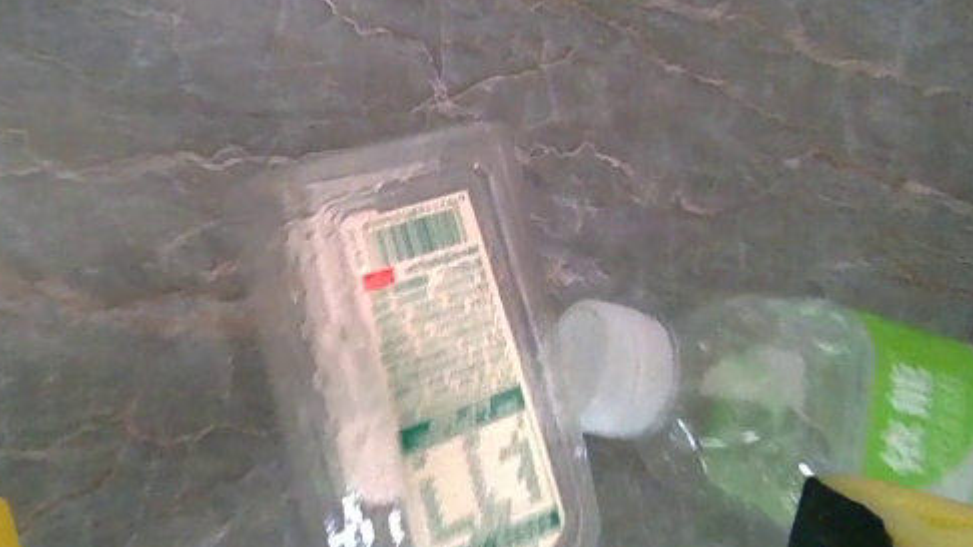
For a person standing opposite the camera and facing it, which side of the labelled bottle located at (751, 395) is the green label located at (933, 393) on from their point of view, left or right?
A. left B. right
A
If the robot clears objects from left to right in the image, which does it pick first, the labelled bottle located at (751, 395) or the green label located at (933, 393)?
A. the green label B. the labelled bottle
B
